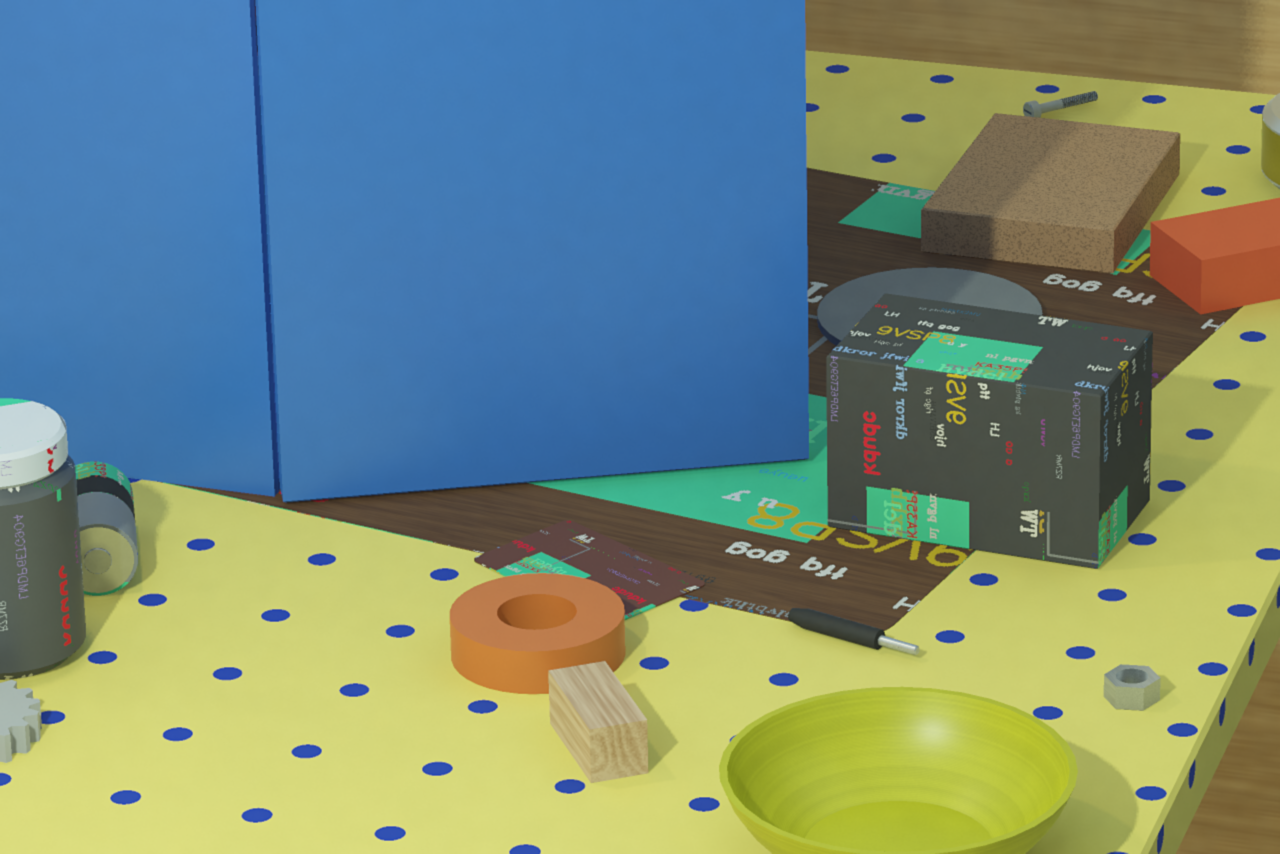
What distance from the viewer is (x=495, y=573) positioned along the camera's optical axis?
7.983 ft

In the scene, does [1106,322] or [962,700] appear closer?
[962,700]

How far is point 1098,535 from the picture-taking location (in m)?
2.42

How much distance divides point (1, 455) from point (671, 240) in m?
0.32

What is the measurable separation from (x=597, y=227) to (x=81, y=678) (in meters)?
0.29

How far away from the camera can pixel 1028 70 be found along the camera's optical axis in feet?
10.22

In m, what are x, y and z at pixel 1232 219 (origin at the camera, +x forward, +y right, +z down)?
(2.690, 0.270, -0.094)

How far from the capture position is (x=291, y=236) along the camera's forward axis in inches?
96.19

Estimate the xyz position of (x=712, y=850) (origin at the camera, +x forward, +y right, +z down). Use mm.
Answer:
(2215, 27, 159)

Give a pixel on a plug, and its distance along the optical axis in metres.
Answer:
(847,630), 2.364 metres

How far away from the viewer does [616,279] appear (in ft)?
8.11

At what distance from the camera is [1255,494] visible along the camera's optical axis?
8.160 feet

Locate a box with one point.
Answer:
[989, 430]

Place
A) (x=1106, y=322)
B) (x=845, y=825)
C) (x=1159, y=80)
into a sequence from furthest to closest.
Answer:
1. (x=1159, y=80)
2. (x=1106, y=322)
3. (x=845, y=825)

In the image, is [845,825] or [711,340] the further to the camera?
[711,340]

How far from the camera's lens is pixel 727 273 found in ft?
8.13

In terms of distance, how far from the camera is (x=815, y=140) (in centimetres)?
285.9

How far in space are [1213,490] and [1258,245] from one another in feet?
0.67

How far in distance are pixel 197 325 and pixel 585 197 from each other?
174mm
